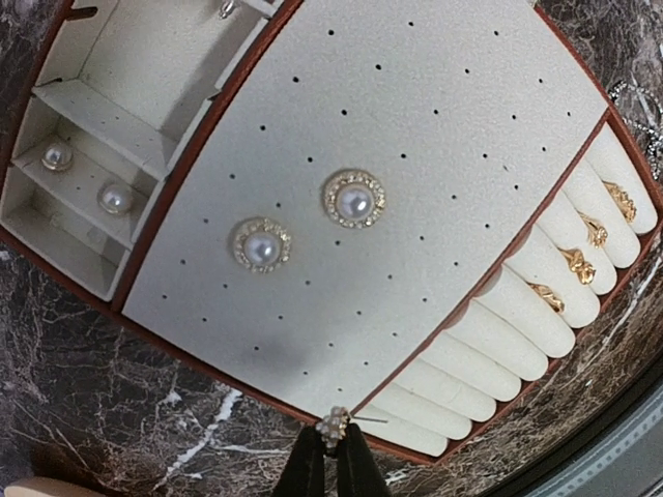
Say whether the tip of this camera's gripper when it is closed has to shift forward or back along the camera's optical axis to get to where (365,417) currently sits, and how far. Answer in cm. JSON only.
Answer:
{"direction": "forward", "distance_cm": 3.3}

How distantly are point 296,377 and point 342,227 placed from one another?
0.054m

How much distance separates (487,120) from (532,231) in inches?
1.52

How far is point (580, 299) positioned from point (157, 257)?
0.144 metres

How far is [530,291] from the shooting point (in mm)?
105

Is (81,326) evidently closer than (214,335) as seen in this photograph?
No

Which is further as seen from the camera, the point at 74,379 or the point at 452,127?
the point at 74,379

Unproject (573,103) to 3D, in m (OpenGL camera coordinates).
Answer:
(0.074, 0.043, -0.081)

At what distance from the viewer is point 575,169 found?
0.092 m

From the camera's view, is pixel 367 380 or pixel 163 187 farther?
pixel 367 380

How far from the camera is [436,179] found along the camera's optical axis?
90mm

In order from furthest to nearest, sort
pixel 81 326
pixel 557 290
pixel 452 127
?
pixel 81 326 → pixel 557 290 → pixel 452 127

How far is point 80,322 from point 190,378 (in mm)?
56

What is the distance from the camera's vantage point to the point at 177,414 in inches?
5.94

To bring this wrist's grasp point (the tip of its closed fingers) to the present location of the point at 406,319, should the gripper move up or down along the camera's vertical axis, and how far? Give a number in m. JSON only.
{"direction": "up", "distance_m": 0.033}

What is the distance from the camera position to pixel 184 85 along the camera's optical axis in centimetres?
9.3

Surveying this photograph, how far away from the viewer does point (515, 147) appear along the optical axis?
8.6cm

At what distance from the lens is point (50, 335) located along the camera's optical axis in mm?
132

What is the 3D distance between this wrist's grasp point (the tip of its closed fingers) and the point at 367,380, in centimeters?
2.8

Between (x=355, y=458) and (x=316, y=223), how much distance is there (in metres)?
0.059

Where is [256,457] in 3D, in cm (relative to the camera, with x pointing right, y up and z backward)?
(-3.5, -11.0, -16.5)

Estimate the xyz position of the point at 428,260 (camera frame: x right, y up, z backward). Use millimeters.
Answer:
(30, -3, -99)

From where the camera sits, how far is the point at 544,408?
166 mm

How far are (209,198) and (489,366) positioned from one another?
0.112 m

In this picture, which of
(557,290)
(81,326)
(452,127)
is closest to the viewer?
(452,127)

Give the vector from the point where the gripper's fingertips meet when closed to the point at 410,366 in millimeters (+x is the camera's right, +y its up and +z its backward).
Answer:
(28, 14, -24)

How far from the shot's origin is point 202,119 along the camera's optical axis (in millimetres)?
82
